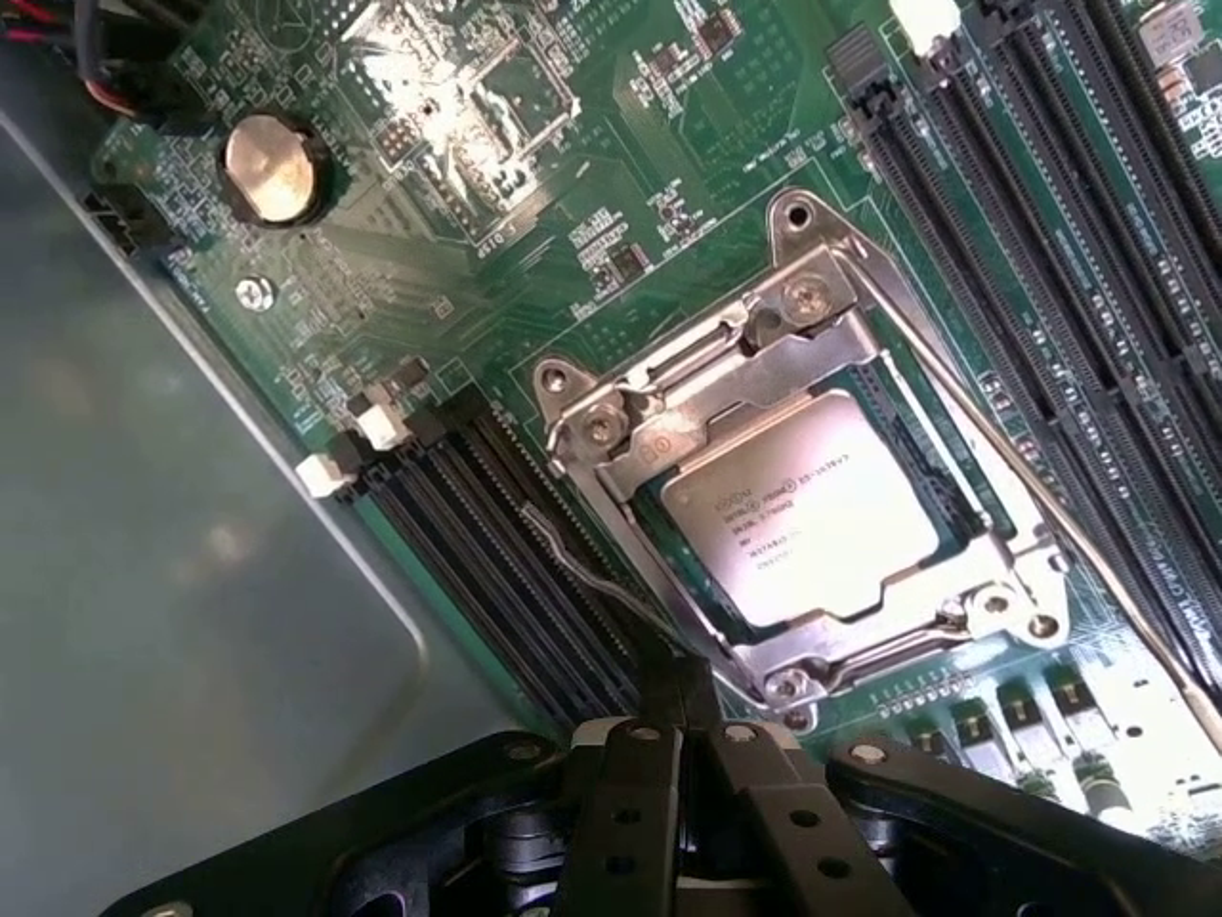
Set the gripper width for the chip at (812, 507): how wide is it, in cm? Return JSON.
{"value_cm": 4.2}
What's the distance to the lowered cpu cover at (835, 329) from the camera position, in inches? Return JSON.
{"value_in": 5.1}
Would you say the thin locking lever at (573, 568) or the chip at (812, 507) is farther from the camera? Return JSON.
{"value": "thin locking lever"}
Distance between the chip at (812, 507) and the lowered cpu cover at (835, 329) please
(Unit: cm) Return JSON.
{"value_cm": 3.4}
